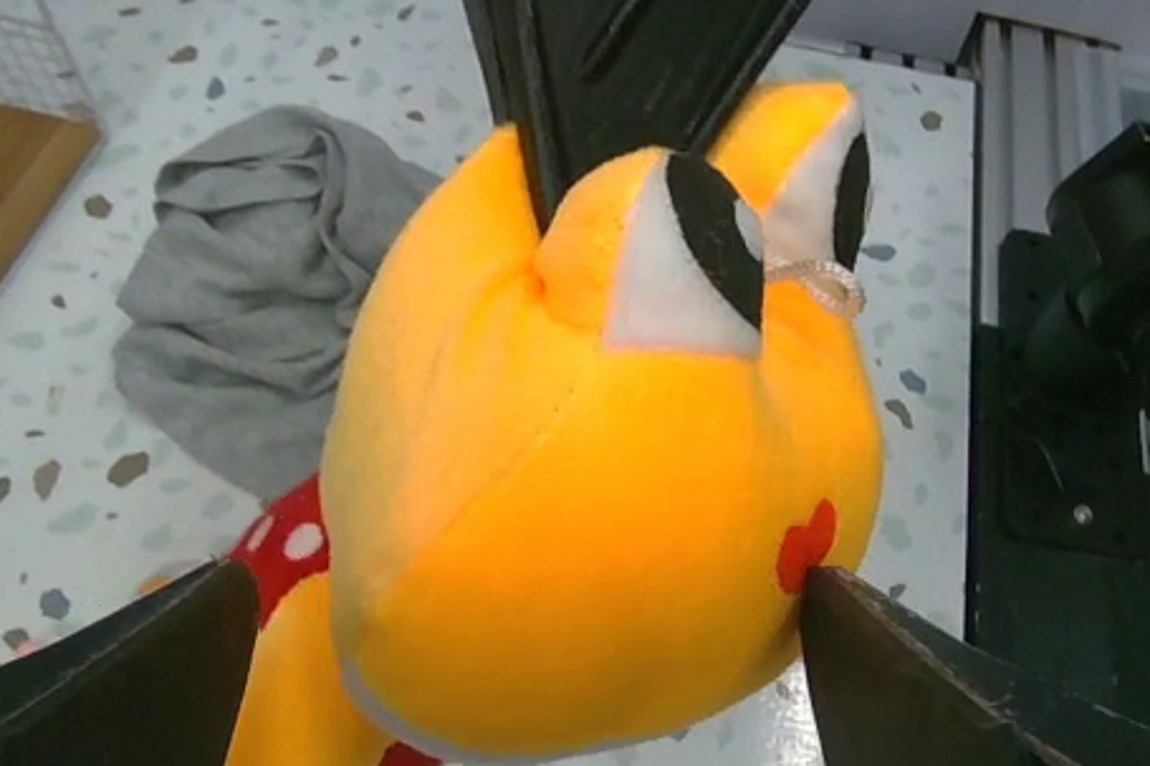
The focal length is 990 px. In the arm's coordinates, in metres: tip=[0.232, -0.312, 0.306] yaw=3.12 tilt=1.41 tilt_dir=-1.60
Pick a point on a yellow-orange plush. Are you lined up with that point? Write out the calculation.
Yellow-orange plush: at (600, 453)
Going straight down, the gripper lands at: (525, 585)
Gap right in the picture ≈ 0.009 m
Gap up in the picture ≈ 0.001 m
Picture right, in the arm's axes = (cos(yaw), sin(yaw)) = (cos(3.12), sin(3.12)) = (-1.000, 0.022)
Picture up, in the arm's axes = (-sin(yaw), cos(yaw)) = (-0.022, -1.000)
Move = gap right × picture right + gap up × picture up = 0.009 × (-1.000, 0.022) + 0.001 × (-0.022, -1.000) = (-0.009, -0.001) m
Goal = tip + move = (0.232, -0.312) + (-0.009, -0.001) = (0.223, -0.313) m
Length of the move = √((-0.009)² + (-0.001)²) = 0.009 m
Lined up (within 0.02 m)? 0.009 < 0.02, so yes
